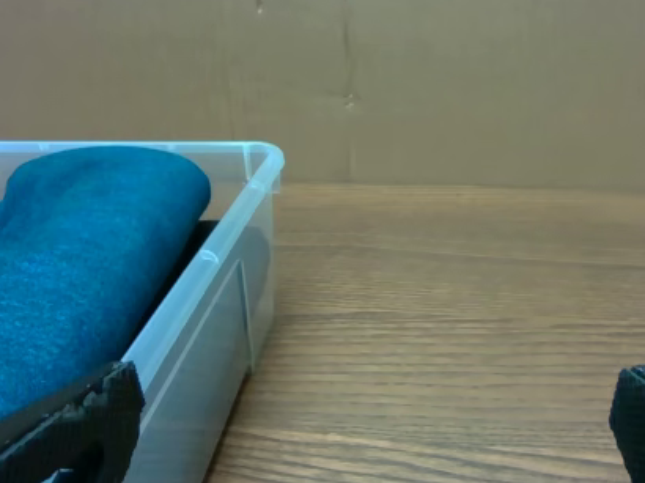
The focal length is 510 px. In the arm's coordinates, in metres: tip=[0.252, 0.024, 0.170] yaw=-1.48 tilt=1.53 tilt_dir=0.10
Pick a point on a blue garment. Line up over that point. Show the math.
Blue garment: at (21, 277)
Where the gripper would land: below the image
Offset right in the image ~ -0.153 m
Offset up in the image ~ 0.106 m
Image right, in the arm's axes = (cos(yaw), sin(yaw)) = (cos(-1.48), sin(-1.48)) = (0.091, -0.996)
Image up, in the arm's axes = (-sin(yaw), cos(yaw)) = (0.996, 0.091)
Move = offset right * image right + offset up * image up = -0.153 * (0.091, -0.996) + 0.106 * (0.996, 0.091) = (0.092, 0.162) m
New position = tip + move = (0.252, 0.024) + (0.092, 0.162) = (0.344, 0.186) m
Distance to move = sqrt(0.092**2 + 0.162**2) = 0.186 m
Lined up already (within 0.02 m)? 0.186 >= 0.02, so no
